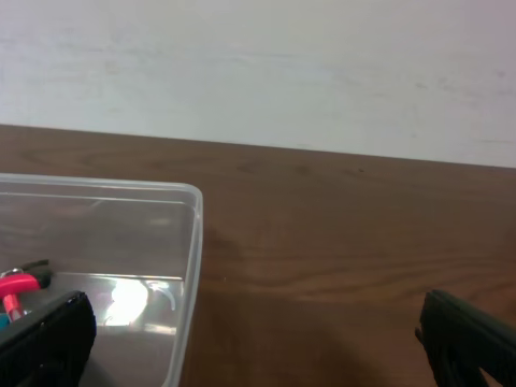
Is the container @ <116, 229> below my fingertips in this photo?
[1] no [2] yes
1
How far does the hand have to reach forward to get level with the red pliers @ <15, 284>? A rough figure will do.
5 in
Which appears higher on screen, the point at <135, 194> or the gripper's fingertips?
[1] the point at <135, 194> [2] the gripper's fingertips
1
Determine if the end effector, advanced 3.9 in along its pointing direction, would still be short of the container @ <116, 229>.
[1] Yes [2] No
1
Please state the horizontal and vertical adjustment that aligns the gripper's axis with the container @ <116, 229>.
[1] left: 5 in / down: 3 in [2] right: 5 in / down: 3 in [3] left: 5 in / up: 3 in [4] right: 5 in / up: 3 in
1
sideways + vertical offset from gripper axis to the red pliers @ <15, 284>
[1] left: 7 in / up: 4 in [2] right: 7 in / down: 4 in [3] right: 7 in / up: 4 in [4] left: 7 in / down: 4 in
4
